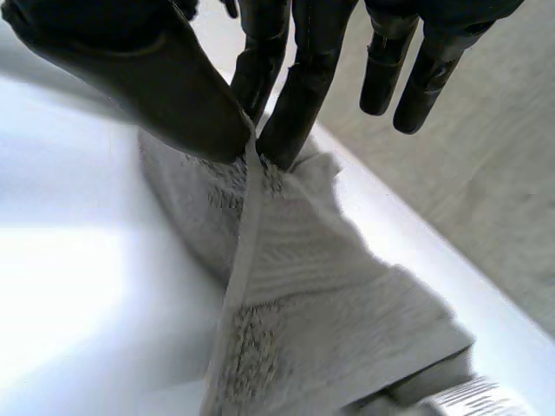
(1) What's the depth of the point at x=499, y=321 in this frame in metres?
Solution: 0.530m
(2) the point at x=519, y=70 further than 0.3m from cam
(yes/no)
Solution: yes
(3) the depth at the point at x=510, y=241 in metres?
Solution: 0.600m
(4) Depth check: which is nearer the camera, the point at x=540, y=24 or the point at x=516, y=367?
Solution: the point at x=516, y=367
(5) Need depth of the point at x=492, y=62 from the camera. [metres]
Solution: 0.633m
